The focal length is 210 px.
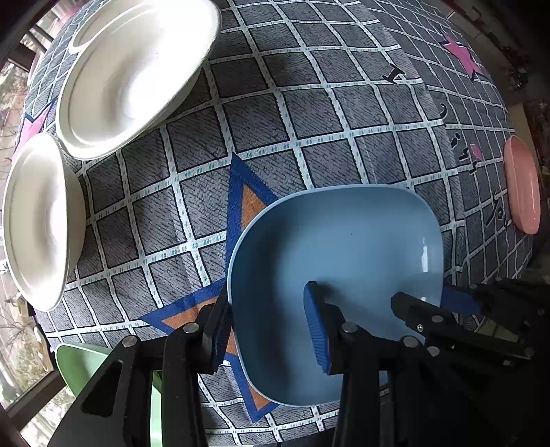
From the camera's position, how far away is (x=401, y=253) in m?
0.13

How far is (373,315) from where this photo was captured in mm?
130

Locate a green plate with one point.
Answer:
[89, 360]

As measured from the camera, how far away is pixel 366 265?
131 millimetres

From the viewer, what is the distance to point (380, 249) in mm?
131

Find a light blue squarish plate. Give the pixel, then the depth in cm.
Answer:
[344,254], 13.1 cm

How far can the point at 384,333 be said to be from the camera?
0.419 ft

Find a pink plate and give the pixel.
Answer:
(522,185)

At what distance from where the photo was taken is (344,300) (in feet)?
0.43

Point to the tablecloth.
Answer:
(309, 113)

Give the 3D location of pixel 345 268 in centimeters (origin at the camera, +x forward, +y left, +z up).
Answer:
(13.1, -4.8, -2.3)

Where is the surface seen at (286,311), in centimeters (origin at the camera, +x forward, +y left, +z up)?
(13.2, -1.0, -5.1)

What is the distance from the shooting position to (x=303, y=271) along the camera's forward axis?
13.1cm

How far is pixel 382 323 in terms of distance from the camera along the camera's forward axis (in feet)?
0.42
